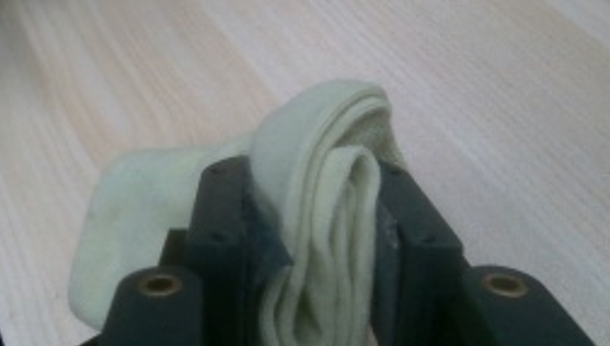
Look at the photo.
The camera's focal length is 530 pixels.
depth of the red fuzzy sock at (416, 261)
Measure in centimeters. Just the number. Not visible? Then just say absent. absent
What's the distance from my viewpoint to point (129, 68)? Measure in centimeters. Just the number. 18.0
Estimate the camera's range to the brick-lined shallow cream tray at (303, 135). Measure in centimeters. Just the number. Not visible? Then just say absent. absent
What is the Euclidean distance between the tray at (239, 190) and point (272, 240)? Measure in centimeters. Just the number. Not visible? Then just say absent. absent
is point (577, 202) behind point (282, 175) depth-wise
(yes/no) yes
